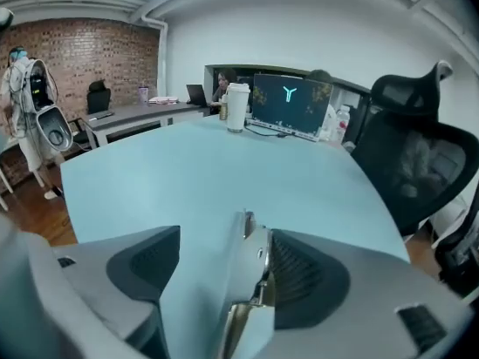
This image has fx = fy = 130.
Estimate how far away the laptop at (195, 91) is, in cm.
115.9
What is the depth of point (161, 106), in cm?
109.4
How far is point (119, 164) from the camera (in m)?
0.279
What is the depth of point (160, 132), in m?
0.499
